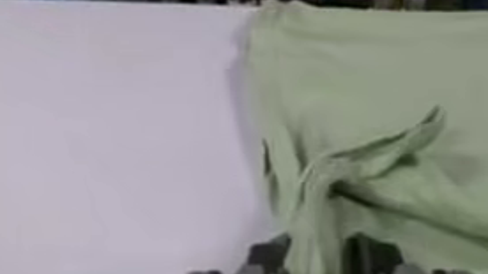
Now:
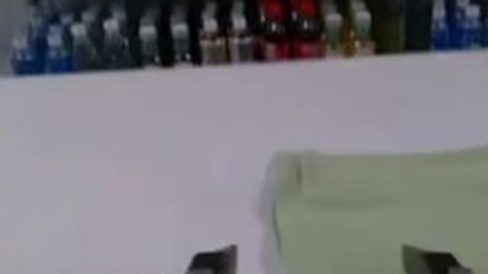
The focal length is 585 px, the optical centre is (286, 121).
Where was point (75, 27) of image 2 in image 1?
out of view
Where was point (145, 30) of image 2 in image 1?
out of view
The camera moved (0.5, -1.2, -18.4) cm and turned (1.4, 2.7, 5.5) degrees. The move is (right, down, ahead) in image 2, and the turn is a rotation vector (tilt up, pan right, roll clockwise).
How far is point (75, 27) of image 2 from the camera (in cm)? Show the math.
Match in image 1: out of view, so can't triangulate
Depth by eye ≈ 136.4 cm
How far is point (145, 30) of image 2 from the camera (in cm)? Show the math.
Match in image 1: out of view, so can't triangulate
Depth by eye ≈ 139.4 cm
